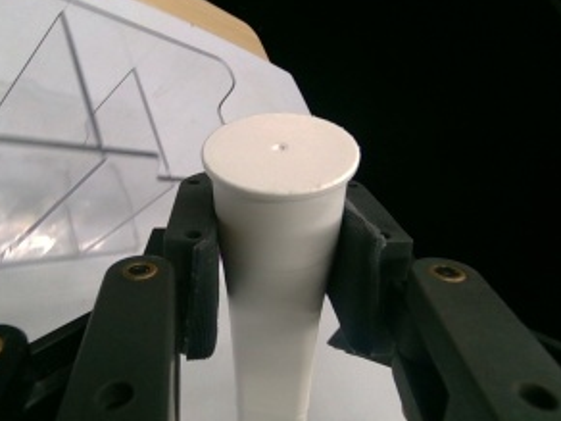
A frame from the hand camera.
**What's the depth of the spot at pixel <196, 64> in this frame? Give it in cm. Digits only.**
19.1

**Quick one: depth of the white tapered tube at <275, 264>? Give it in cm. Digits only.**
8.9

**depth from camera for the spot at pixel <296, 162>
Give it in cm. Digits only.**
8.5

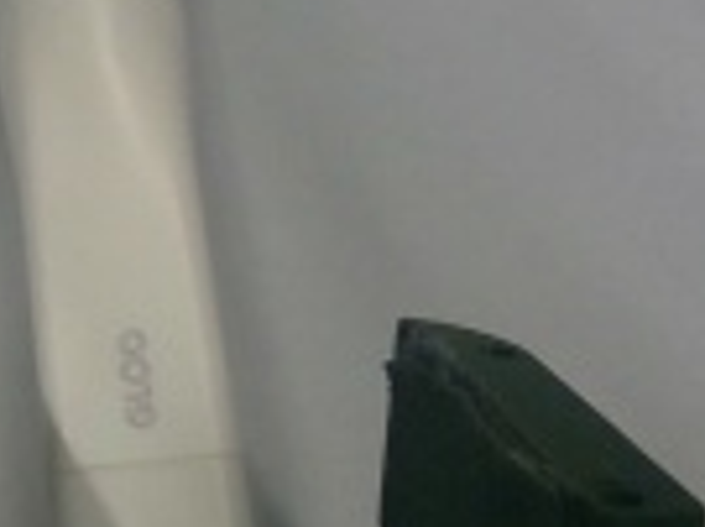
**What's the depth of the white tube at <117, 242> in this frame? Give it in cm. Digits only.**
11.1

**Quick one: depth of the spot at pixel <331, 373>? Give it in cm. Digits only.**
13.3

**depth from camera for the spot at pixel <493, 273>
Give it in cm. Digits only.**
14.2

